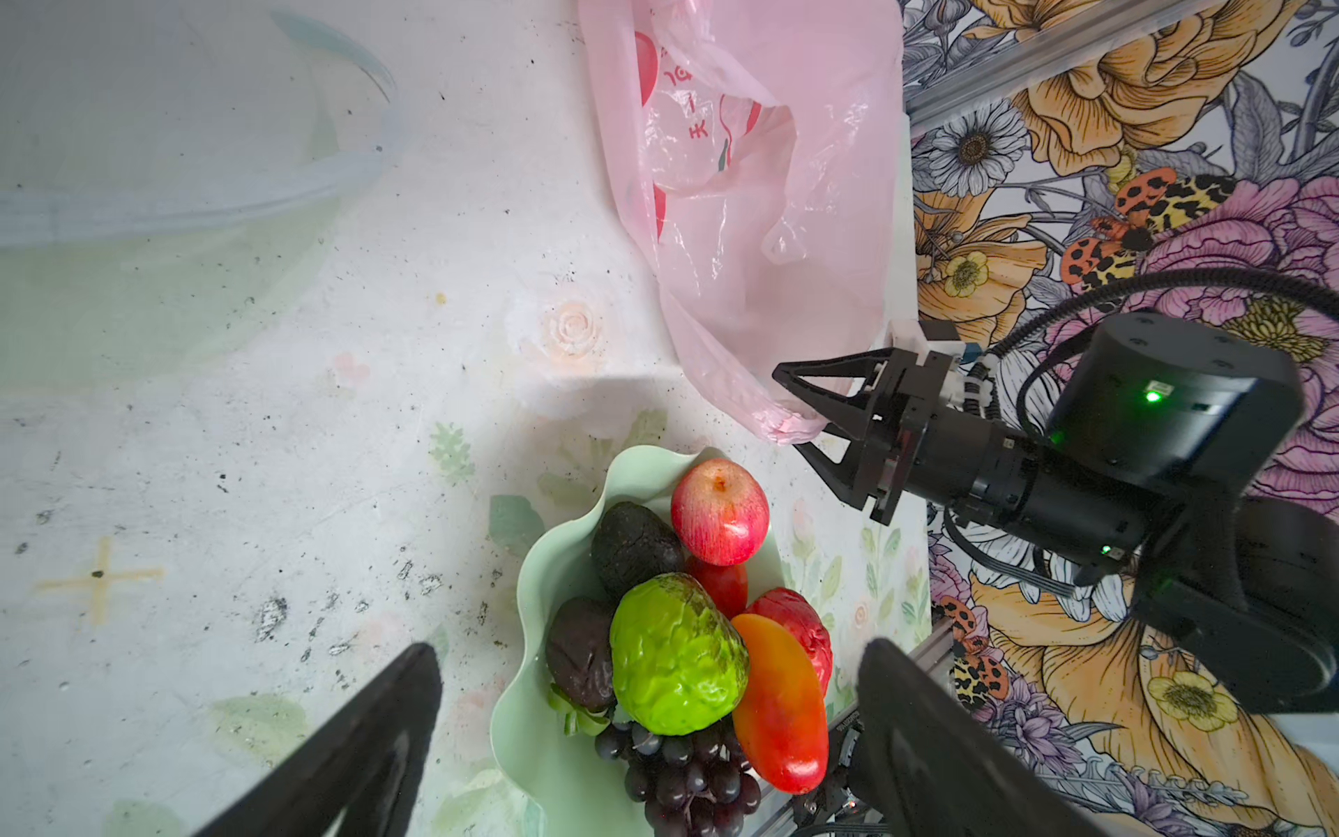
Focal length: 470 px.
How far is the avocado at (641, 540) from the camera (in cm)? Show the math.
Real size ≈ 5.3 cm
Opposite edges: (593, 562), (671, 528)
Size in pixels = √((671 − 593)² + (562 − 528)²) = 85 px
Depth = focal length × real size ÷ size in pixels = 470 × 5.3 ÷ 85 = 29.3 cm
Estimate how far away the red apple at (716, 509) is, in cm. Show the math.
Real size ≈ 6.1 cm
Opposite edges: (684, 477), (757, 550)
Size in pixels = √((757 − 684)² + (550 − 477)²) = 103 px
Depth = focal length × real size ÷ size in pixels = 470 × 6.1 ÷ 103 = 27.8 cm
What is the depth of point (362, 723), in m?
0.07
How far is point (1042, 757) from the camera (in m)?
0.65
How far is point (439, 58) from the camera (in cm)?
27.6
